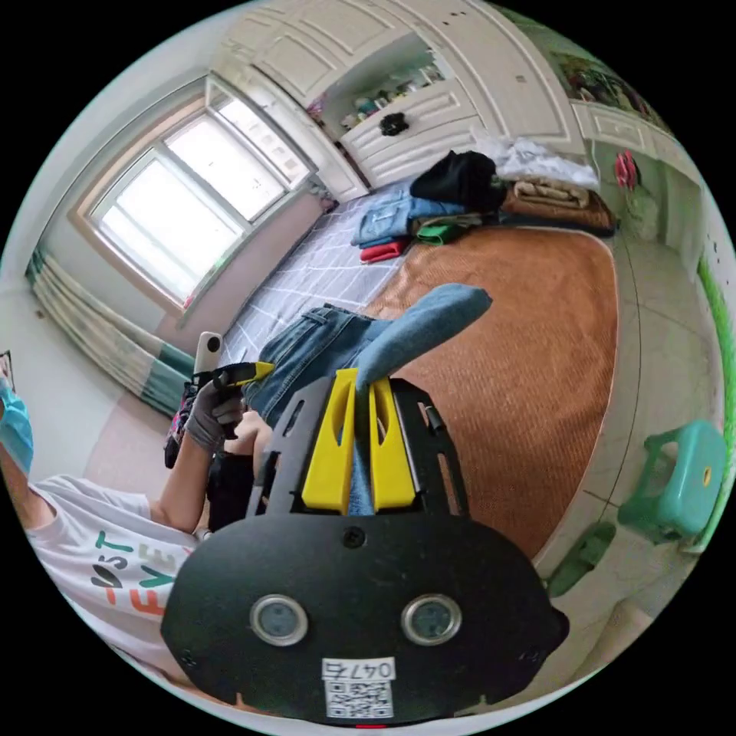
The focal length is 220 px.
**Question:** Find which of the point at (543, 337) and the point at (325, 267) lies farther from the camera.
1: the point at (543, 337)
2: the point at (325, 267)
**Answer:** 2

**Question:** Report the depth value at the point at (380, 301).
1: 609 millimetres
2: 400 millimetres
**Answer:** 1

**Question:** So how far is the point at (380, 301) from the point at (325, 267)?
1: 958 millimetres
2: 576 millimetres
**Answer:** 2

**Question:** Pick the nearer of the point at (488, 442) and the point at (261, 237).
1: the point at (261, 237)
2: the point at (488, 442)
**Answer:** 2

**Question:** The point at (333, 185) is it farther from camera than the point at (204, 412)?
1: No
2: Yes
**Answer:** 2

